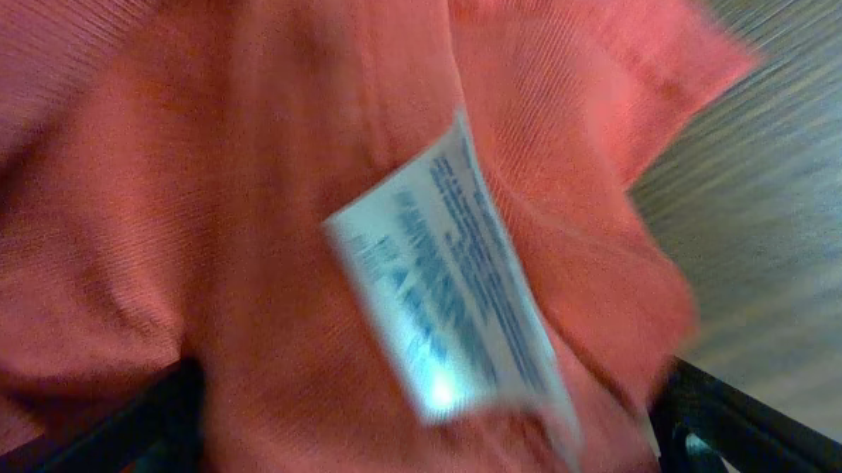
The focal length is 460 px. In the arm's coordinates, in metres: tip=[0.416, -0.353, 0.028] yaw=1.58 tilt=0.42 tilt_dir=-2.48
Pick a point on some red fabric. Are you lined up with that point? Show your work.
Red fabric: at (208, 98)
Spot straight below the gripper: (426, 381)
Gap right in the picture ~ -0.045 m
Gap up in the picture ~ 0.058 m
Picture right, in the arm's axes = (cos(yaw), sin(yaw)) = (cos(1.58), sin(1.58)) = (-0.009, 1.000)
Picture up, in the arm's axes = (-sin(yaw), cos(yaw)) = (-1.000, -0.009)
Move = gap right * picture right + gap up * picture up = -0.045 * (-0.009, 1.000) + 0.058 * (-1.000, -0.009) = (-0.058, -0.046) m
Goal = tip + move = (0.416, -0.353) + (-0.058, -0.046) = (0.358, -0.399) m
Distance to move = sqrt((-0.058)**2 + (-0.046)**2) = 0.074 m
Lined up (within 0.02 m)? 0.074 >= 0.02, so no
